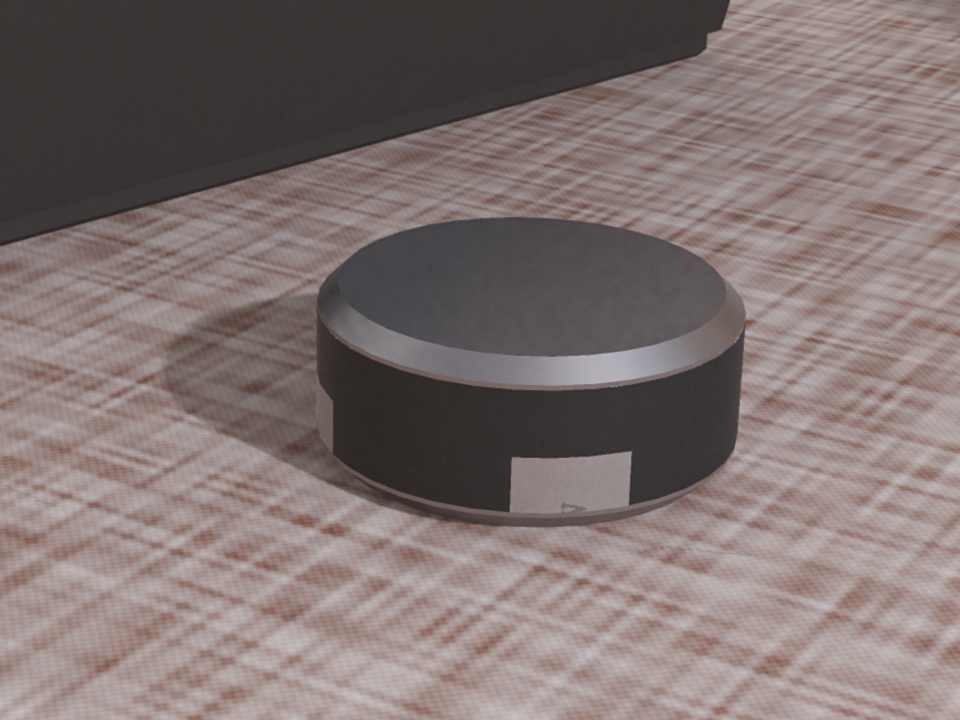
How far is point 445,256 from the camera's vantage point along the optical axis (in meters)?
0.500

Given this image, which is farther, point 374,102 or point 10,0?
point 374,102

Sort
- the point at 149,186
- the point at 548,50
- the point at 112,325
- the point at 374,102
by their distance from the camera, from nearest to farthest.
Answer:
1. the point at 112,325
2. the point at 149,186
3. the point at 374,102
4. the point at 548,50

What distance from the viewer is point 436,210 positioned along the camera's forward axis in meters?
0.632

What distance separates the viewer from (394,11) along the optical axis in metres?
0.654

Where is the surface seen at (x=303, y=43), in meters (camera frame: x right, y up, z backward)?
(-0.045, 0.082, -0.635)

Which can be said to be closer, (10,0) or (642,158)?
(10,0)

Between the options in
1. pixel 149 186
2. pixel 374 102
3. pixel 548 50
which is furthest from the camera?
pixel 548 50

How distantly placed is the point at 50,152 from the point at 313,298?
0.076 metres

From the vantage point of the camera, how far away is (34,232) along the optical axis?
0.602 metres

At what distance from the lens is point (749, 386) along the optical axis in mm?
531

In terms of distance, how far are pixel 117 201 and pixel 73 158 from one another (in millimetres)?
23

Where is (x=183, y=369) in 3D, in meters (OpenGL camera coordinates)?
(-0.064, -0.002, -0.532)

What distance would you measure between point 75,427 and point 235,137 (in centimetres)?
15.3

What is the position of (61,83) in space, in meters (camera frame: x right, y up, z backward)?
(-0.099, 0.065, -0.582)

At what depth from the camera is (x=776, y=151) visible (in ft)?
2.247

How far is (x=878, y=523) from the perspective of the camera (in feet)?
1.547

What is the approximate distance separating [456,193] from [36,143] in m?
0.115

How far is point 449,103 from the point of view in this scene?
69.5 cm

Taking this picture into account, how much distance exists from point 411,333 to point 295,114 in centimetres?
20.0

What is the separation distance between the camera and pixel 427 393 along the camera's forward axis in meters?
0.456

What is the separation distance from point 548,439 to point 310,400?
80 millimetres
